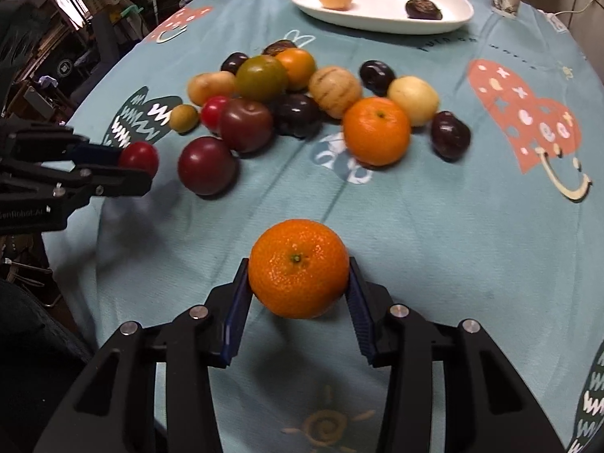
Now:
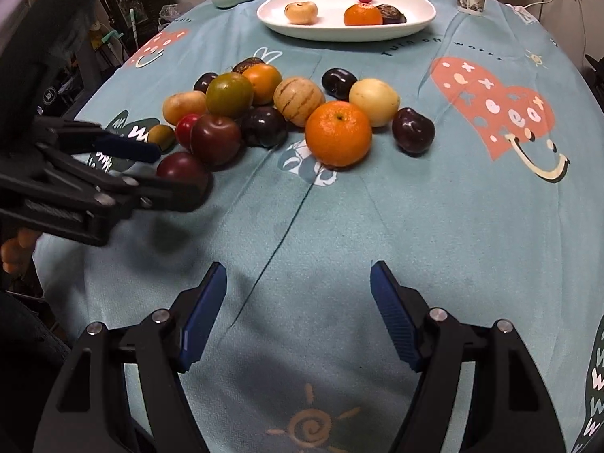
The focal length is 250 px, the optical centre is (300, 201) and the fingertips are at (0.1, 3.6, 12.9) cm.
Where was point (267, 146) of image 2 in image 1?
[300, 136]
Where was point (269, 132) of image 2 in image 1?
[302, 122]
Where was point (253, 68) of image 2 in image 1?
[286, 52]
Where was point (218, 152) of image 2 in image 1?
[248, 139]
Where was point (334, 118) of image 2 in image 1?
[375, 116]
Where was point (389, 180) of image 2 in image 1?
[423, 184]
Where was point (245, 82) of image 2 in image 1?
[278, 67]
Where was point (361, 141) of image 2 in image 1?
[400, 142]
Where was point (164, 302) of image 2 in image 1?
[183, 294]
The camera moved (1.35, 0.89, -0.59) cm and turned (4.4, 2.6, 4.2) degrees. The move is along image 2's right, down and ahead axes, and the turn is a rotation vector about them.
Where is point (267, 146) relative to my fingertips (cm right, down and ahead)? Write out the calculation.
In image 1: (300, 136)
Lens distortion: small
Without the rotation = (300, 136) rotated by (-4.4, -2.6, -4.2) degrees = (285, 157)
Parallax in x = 285 − 267 = 18 px
Pixels from centre = 285 − 300 = -15 px
Depth = (focal length × move right − pixels from centre × move ahead) / parallax = (250 × 1.35 − (-15) × (-0.59)) / 18 = (337.5 − 8.85) / 18 = 328.65 / 18 = 18.3 cm
Right of the camera = (x − centre x) × depth / focal length = (267 − 300) × 18.3 / 250 = -2.4 cm
Down from the camera = (y − centre y) × depth / focal length = (146 − 201) × 18.3 / 250 = -4.0 cm
From the fingertips = (right, down, depth) − fingertips = (-2.4, -4.0, 18.3) − (0.1, 3.6, 12.9) = (-2.5, -7.6, 5.4) cm
Would the fingertips close on that exact spot? no
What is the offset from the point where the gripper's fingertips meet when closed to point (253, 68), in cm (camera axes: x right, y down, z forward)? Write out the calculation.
In image 1: (286, 52)
Lens distortion: too large to triangulate
Depth ≈ 19.7 cm
Right of the camera ≈ -4.2 cm
Down from the camera ≈ -11.8 cm
From the fingertips = (right, down, depth) − fingertips = (-4.2, -11.8, 19.7) − (0.1, 3.6, 12.9) = (-4.3, -15.4, 6.8) cm
Would the fingertips close on that exact spot? no
